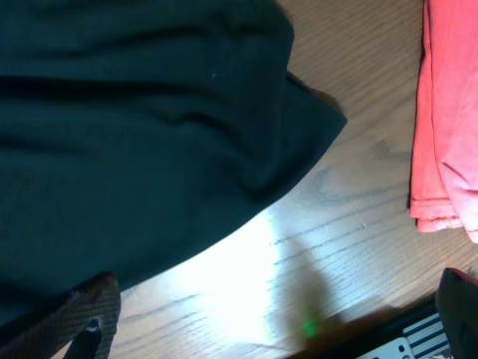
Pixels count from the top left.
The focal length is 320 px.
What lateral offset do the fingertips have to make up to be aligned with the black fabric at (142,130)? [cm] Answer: It comes to 11.1 centimeters left.
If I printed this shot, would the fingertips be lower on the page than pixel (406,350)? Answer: No.
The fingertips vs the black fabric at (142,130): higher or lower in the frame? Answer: The fingertips are lower in the frame.
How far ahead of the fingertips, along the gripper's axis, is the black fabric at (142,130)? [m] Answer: 0.186 meters or so.
